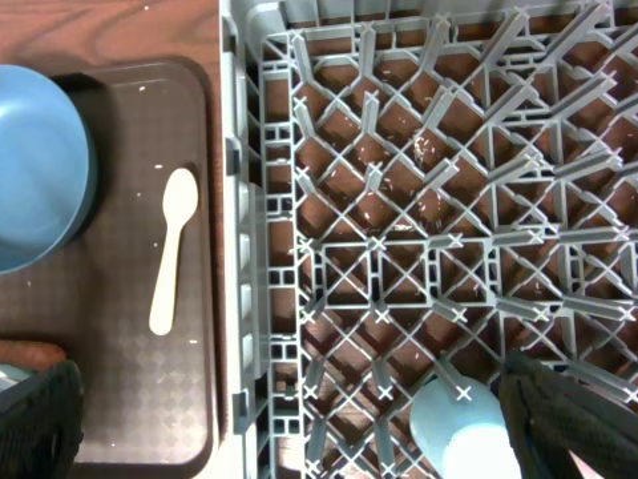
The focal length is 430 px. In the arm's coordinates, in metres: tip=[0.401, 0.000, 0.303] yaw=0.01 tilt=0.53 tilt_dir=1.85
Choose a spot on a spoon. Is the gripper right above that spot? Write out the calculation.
Spoon: at (182, 190)
Where the gripper would land: (334, 303)
Error right in the picture: about -0.145 m
Error up in the picture: about 0.105 m
Picture right, in the arm's axes = (cos(yaw), sin(yaw)) = (cos(0.01), sin(0.01)) = (1.000, 0.010)
Picture up, in the arm's axes = (-sin(yaw), cos(yaw)) = (-0.010, 1.000)
Move = error right * picture right + error up * picture up = -0.145 * (1.000, 0.010) + 0.105 * (-0.010, 1.000) = (-0.146, 0.104) m
Goal = tip + move = (0.401, 0.000) + (-0.146, 0.104) = (0.255, 0.104) m
Length of the move = sqrt((-0.146)^2 + 0.104^2) = 0.179 m
Lined up (within 0.02 m)? 0.179 >= 0.02, so no
